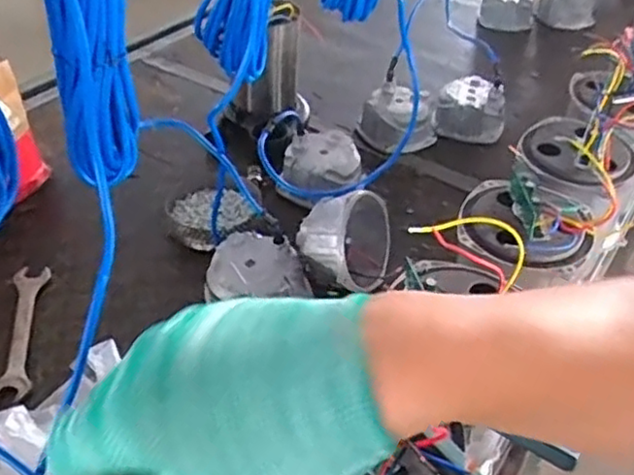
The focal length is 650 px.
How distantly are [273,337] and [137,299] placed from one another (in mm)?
743

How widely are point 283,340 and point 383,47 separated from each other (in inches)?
56.87

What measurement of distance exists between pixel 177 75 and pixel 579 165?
0.907 m

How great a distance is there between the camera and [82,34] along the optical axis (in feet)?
1.735

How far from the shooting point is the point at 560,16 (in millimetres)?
1557

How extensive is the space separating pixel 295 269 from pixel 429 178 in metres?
0.379

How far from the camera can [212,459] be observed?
0.219 m

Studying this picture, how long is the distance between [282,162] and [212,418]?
33.02 inches

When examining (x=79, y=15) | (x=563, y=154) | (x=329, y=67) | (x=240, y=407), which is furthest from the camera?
(x=329, y=67)

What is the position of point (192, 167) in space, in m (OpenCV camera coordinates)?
(-0.209, -0.119, 1.111)

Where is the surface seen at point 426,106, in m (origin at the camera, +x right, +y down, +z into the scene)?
(0.200, -0.239, 1.173)

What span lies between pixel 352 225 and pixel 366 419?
0.714 meters

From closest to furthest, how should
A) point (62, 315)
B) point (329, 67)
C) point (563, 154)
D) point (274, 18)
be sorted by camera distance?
point (563, 154)
point (62, 315)
point (274, 18)
point (329, 67)

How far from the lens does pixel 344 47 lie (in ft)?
5.220

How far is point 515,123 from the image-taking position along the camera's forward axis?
1.325 metres

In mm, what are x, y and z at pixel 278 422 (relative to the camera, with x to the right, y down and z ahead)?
(-13, 62, 219)

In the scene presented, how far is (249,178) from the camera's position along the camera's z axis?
1064 millimetres

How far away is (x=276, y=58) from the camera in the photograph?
3.622 feet

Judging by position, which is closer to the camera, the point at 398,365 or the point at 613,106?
the point at 398,365

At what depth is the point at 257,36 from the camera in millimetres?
719

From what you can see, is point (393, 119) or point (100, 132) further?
point (393, 119)

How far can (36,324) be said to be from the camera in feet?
2.788
